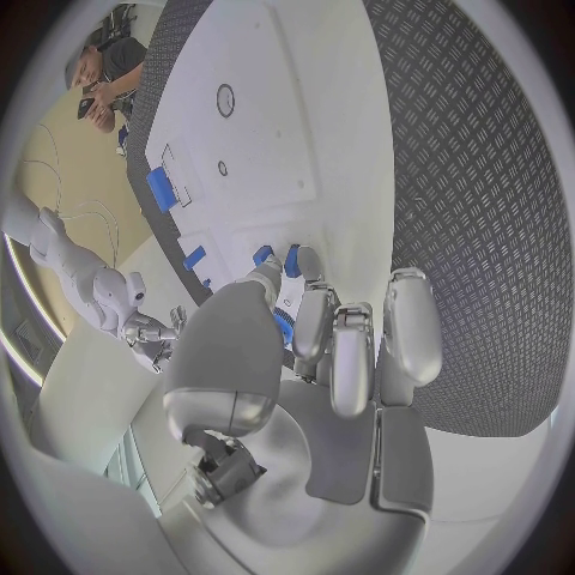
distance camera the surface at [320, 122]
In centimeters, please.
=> Around 7.5 cm
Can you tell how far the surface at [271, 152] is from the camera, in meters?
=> Around 0.098 m
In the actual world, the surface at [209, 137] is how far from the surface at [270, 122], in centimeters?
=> Around 7.5 cm
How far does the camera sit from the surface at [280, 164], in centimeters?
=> Around 10.1 cm
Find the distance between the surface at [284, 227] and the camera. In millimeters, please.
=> Around 134 mm
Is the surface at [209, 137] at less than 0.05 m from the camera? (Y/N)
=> N
